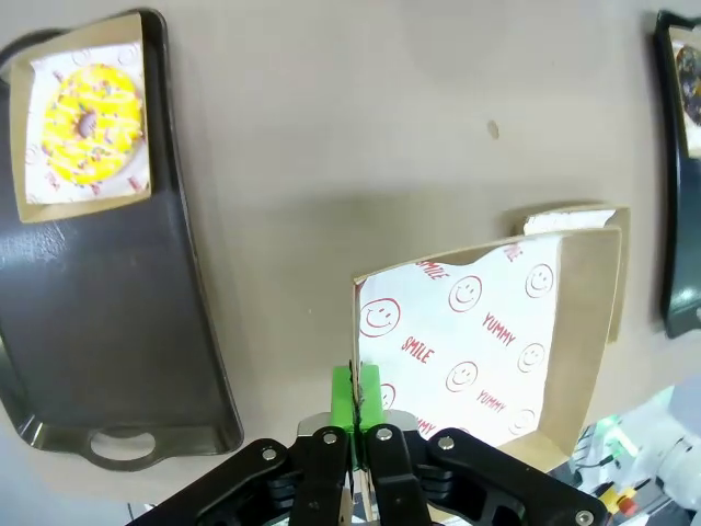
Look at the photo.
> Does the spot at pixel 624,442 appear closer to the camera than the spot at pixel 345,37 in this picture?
nope
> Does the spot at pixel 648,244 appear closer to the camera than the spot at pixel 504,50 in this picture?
nope
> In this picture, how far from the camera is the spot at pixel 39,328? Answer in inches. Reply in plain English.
It's 12.0 inches away.
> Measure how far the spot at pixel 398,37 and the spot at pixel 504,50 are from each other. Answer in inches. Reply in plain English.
3.8 inches
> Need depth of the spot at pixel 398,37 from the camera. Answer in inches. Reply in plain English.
11.1 inches.
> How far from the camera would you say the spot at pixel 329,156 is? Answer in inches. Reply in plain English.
Around 11.9 inches.
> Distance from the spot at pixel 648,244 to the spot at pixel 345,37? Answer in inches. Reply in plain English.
Around 15.1 inches.
